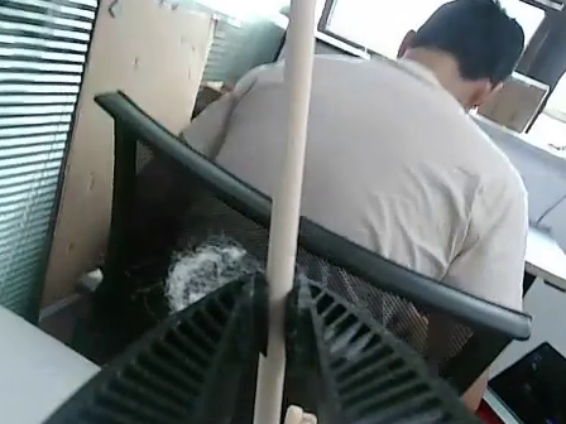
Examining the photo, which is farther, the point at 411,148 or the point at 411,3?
the point at 411,3

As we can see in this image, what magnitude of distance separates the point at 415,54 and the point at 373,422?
877mm

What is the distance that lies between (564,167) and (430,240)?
1318mm

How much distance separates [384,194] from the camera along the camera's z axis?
0.686m

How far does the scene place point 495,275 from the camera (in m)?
0.704

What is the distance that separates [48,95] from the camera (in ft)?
3.399

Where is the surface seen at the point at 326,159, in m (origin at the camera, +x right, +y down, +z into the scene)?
(0.054, -0.065, 0.701)

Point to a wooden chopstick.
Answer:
(296, 120)

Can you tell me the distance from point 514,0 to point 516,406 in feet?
4.653

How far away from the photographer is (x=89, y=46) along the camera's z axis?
1061 mm

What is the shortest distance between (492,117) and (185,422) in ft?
6.298

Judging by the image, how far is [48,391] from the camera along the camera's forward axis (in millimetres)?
445

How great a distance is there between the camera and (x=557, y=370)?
1.278 meters

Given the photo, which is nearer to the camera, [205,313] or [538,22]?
[205,313]

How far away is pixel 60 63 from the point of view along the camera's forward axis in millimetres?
1027

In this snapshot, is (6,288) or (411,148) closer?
(411,148)

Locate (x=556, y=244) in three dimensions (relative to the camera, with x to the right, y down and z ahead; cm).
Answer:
(82.4, 9.7, 170.2)

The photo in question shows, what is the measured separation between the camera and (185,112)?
4.829ft
